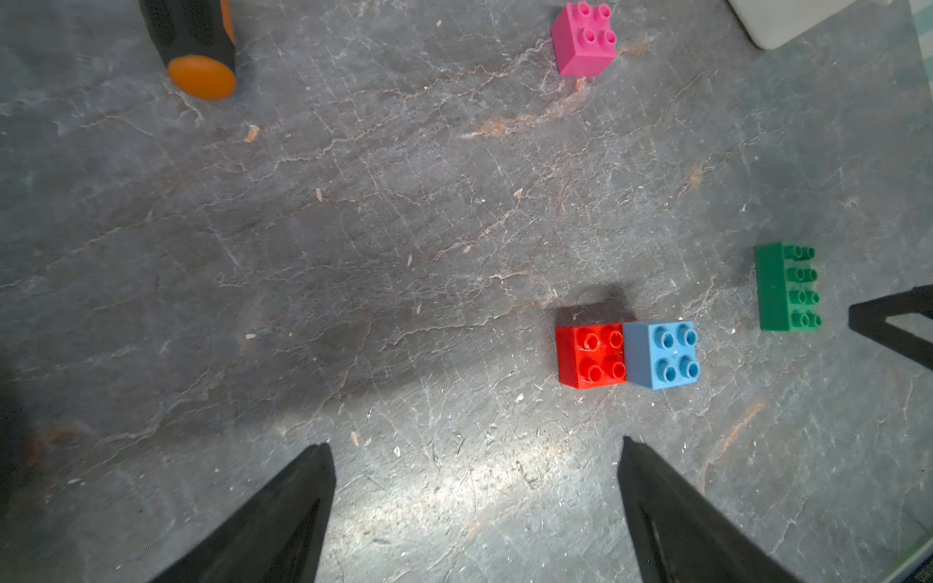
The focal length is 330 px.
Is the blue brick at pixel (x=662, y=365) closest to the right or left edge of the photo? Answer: right
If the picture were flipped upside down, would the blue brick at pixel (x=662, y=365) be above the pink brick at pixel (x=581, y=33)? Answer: yes
